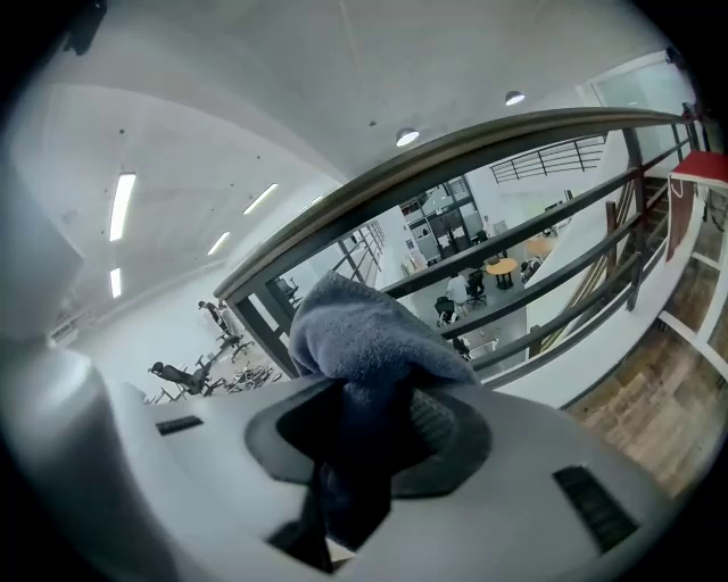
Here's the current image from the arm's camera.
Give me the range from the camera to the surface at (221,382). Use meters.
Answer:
I'd estimate 2.372 m.
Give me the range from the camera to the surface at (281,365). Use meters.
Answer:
I'd estimate 0.555 m.
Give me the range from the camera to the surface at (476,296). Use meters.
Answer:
I'd estimate 4.899 m.
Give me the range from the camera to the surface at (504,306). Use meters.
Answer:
I'd estimate 0.380 m.
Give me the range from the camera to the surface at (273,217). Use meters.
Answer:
I'd estimate 5.293 m.
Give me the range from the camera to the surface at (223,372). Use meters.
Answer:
I'd estimate 2.903 m.
